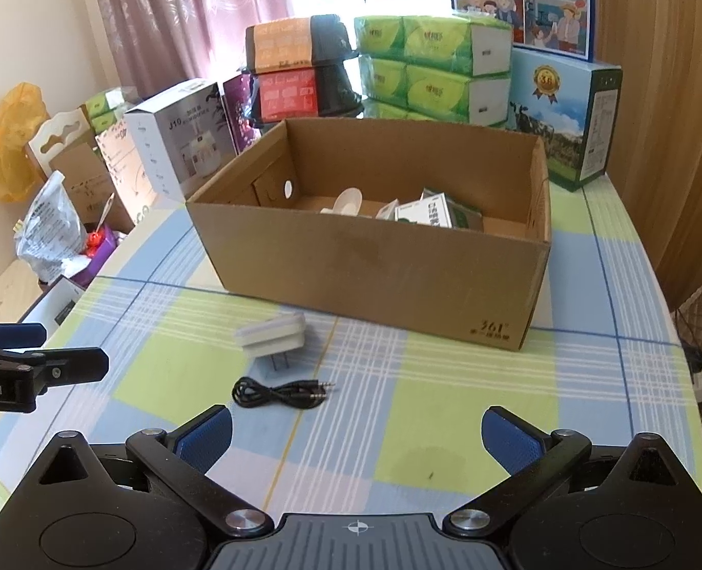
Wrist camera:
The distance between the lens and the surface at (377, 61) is 56.5 centimeters.
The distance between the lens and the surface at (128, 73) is 149.8 centimeters.
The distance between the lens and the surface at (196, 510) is 5.5 centimeters.
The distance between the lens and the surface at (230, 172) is 40.8 centimeters.
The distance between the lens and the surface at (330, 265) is 34.0 centimeters.
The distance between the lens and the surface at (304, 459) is 28.6 centimeters.
